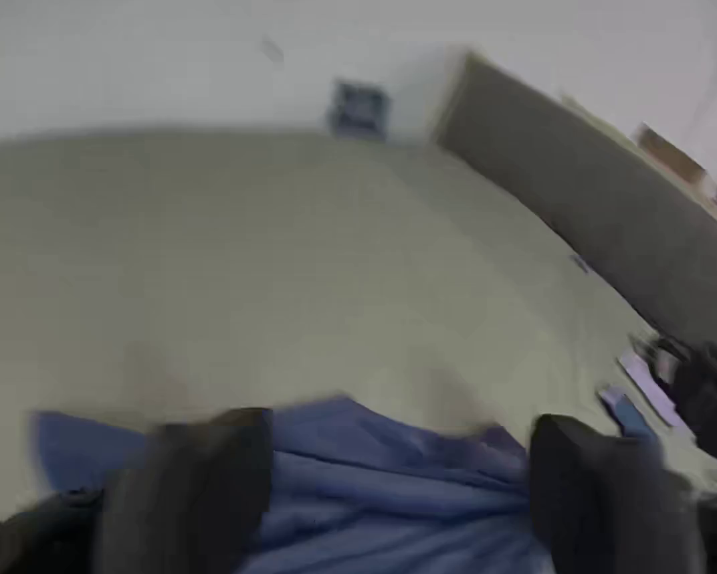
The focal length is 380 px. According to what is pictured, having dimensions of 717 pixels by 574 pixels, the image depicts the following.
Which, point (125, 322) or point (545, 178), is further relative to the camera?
point (545, 178)

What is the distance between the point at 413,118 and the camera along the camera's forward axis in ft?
3.817

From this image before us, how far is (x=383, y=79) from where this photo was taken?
0.999 m

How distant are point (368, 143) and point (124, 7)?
0.699 m

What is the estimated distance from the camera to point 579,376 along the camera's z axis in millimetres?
544

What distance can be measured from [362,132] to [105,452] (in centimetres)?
105.7

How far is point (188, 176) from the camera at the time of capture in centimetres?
61.7

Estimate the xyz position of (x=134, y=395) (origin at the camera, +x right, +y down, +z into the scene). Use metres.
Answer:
(-0.224, 0.110, 0.330)

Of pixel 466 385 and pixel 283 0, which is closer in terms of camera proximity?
pixel 466 385

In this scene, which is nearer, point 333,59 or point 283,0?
point 283,0

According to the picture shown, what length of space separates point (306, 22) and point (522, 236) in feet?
2.401

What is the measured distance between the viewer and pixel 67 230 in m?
0.437

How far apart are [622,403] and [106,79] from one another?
3.891 feet

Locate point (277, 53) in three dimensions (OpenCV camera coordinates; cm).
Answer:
(-21.0, -55.9, 79.4)

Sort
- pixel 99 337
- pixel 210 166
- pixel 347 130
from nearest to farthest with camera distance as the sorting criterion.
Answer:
pixel 99 337 < pixel 210 166 < pixel 347 130

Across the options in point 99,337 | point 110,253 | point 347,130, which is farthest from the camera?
point 347,130

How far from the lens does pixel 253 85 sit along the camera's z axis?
82.8 centimetres

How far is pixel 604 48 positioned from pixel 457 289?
1727mm

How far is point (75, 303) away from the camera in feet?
1.217

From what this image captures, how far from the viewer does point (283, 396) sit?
1.283 ft

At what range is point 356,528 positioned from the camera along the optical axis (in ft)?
0.986

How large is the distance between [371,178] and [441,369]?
48.9 cm

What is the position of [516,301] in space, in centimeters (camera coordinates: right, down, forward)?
(28.1, 2.9, 63.7)
